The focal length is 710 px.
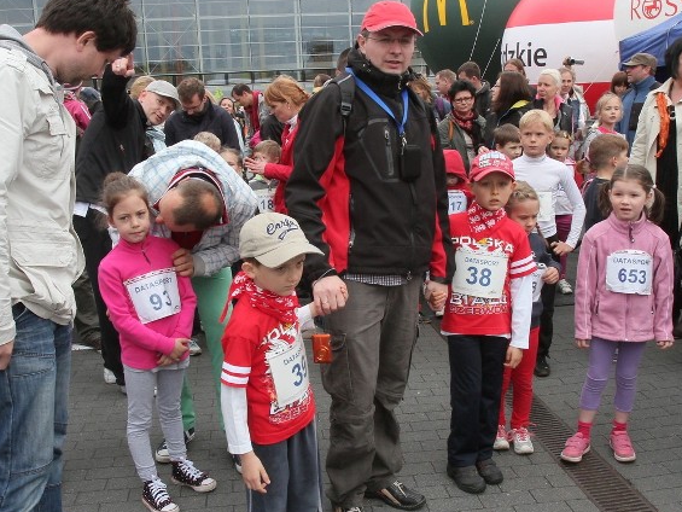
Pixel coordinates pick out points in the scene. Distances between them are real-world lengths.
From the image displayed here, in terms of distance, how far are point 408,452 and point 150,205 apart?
1.85 metres

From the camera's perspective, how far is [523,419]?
3.72 metres

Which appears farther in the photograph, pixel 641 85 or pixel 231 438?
pixel 641 85

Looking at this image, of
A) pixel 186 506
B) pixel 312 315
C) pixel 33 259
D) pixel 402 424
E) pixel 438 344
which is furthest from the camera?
pixel 438 344

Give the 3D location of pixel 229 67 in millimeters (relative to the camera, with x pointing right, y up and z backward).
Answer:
(-3332, 5668, -21166)

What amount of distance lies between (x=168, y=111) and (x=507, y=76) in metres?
2.88

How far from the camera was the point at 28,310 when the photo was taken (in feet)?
7.12

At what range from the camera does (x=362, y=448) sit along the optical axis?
9.50 ft

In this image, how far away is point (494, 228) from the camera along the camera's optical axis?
3308 millimetres

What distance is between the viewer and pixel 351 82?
2.76 meters

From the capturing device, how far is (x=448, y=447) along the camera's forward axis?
137 inches

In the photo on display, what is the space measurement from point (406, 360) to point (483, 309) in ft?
1.54

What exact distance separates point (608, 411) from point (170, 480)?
2530 mm

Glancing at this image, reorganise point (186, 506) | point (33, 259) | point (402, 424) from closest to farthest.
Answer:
point (33, 259), point (186, 506), point (402, 424)

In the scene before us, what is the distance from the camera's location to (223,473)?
356cm

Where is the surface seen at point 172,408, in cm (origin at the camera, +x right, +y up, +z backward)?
(-80, -72, -335)

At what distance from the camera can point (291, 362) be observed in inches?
96.8

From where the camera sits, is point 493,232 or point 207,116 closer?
point 493,232

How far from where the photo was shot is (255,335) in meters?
2.34

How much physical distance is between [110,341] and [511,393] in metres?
2.56

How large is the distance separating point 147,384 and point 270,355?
3.63 feet

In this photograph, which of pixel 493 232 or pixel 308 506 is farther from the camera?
pixel 493 232

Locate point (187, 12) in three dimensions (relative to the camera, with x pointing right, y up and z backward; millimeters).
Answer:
(-4519, 7169, -20780)
